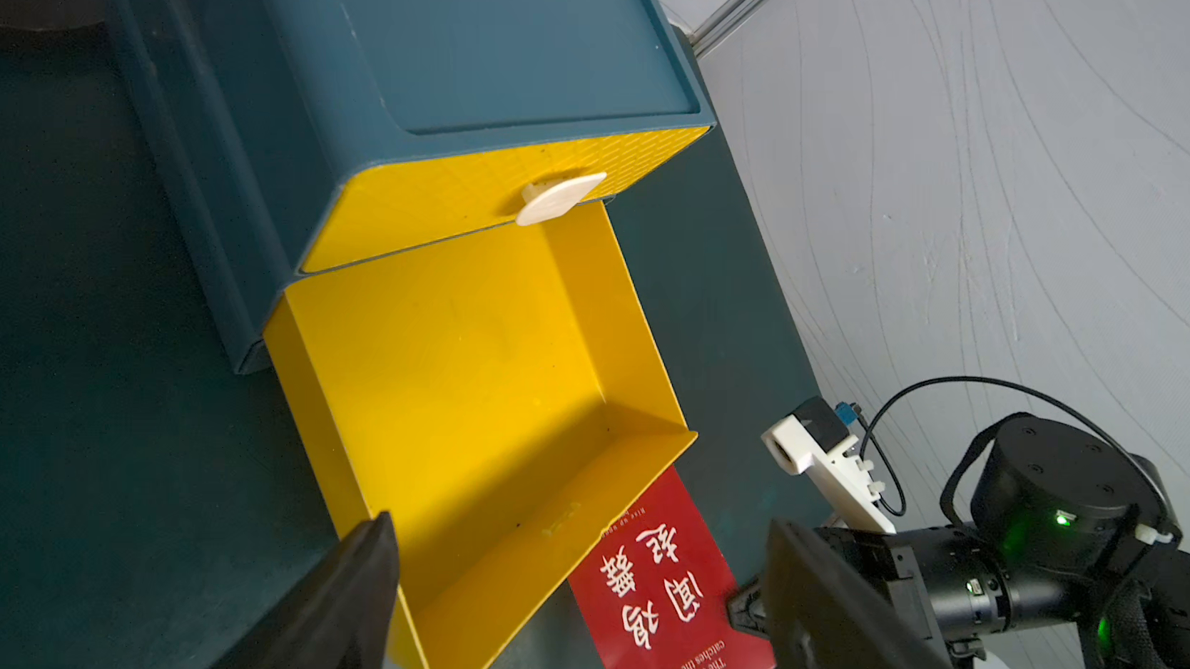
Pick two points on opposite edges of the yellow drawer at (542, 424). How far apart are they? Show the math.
Physical span ≈ 19.2 cm
Edge pixels: (329, 509), (666, 375)
Span in the image = sqrt((666 - 329)^2 + (509 - 375)^2) = 363 px
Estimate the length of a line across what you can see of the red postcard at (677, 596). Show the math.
Physical span ≈ 9.4 cm
Edge pixels: (594, 640), (730, 570)
Span in the image = sqrt((730 - 594)^2 + (640 - 570)^2) = 153 px
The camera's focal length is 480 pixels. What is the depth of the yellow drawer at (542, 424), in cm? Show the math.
Depth = focal length * physical span / span in the image = 480 * 19.2 / 363 = 25.4 cm
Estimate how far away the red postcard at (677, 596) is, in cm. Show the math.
Depth = focal length * physical span / span in the image = 480 * 9.4 / 153 = 29.5 cm
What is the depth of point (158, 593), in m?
0.218
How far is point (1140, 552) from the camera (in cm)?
23.3
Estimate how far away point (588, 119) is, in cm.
17.6
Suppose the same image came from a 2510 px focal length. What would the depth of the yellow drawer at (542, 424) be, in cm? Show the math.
Depth = focal length * physical span / span in the image = 2510 * 19.2 / 363 = 132.8 cm
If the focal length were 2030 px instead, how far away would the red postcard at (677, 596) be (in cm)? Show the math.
Depth = focal length * physical span / span in the image = 2030 * 9.4 / 153 = 124.7 cm
